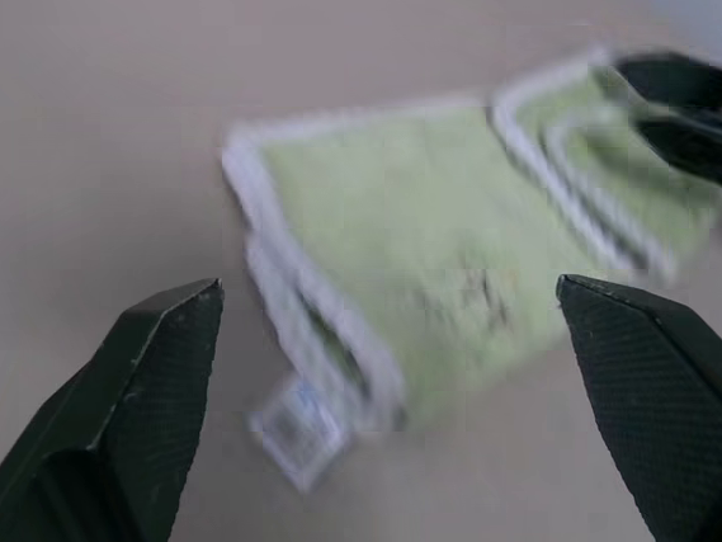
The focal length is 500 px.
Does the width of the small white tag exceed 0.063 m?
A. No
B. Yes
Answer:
A. No
